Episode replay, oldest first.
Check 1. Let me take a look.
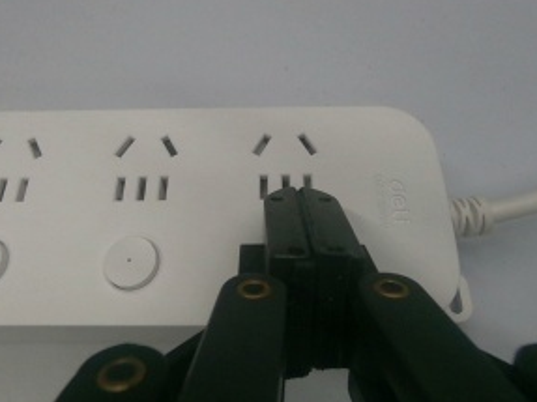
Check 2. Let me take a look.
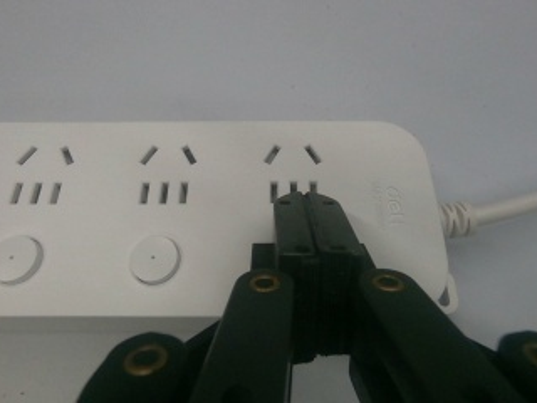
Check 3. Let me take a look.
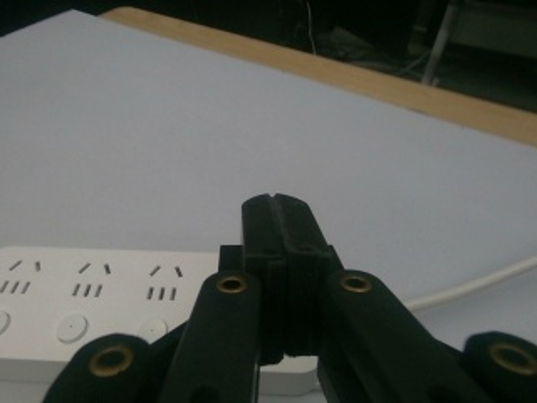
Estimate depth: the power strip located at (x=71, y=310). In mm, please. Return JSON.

{"result_mm": 186}

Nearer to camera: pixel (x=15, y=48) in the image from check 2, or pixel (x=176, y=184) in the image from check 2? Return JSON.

{"result": "pixel (x=176, y=184) in the image from check 2"}

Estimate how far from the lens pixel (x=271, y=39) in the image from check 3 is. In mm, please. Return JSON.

{"result_mm": 1820}

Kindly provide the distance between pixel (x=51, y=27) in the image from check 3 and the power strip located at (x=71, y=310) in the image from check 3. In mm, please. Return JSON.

{"result_mm": 536}

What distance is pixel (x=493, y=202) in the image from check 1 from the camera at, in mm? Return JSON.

{"result_mm": 130}

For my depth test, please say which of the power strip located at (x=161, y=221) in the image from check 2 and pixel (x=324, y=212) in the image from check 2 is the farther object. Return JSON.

{"result": "power strip located at (x=161, y=221) in the image from check 2"}

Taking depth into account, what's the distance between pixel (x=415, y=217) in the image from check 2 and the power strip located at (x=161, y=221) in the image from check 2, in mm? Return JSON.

{"result_mm": 80}

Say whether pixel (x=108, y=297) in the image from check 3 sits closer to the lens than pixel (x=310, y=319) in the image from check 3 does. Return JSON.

{"result": false}

